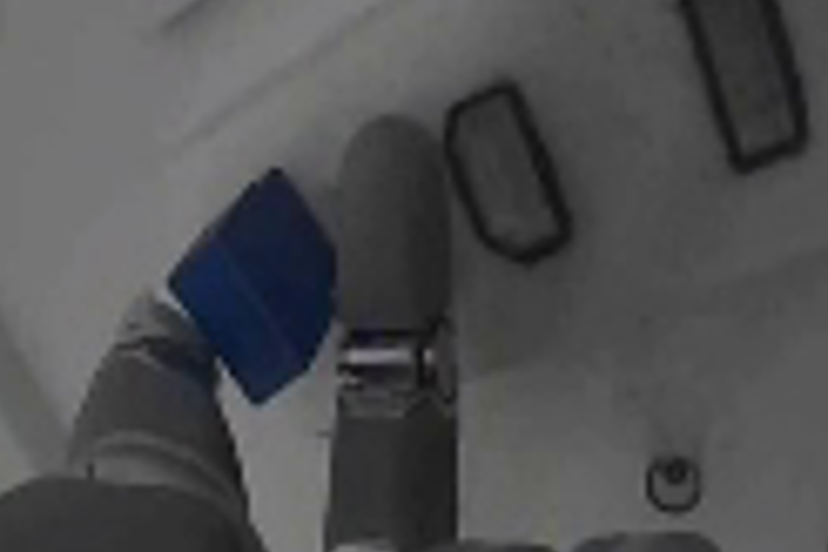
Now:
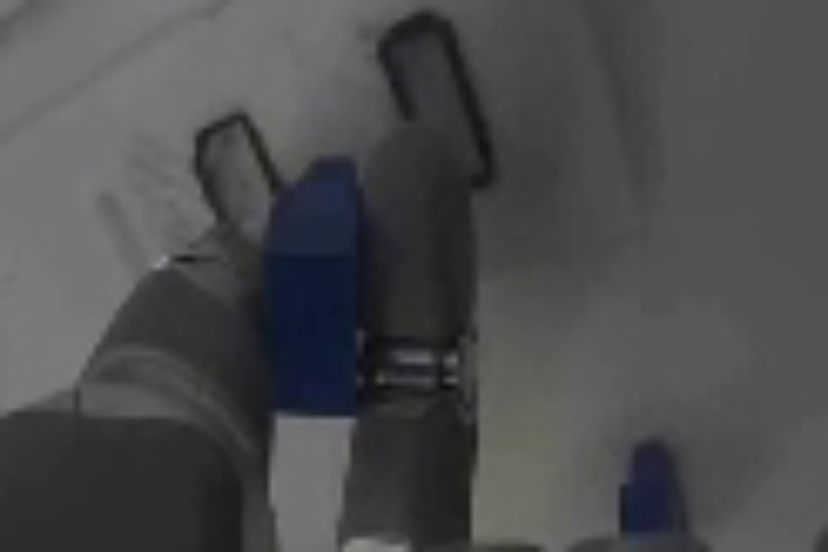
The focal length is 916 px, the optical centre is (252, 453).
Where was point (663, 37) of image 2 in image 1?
out of view
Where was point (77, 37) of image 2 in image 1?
[295, 9]
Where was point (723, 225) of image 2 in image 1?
out of view
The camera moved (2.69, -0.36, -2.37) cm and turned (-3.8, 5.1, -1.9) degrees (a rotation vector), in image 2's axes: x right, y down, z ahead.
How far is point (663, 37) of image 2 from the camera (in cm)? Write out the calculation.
Match in image 1: out of view, so can't triangulate
Depth ≈ 11.5 cm
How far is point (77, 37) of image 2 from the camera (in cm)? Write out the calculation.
Match in image 1: (295, 9)
Lens distortion: too large to triangulate
Depth ≈ 15.0 cm
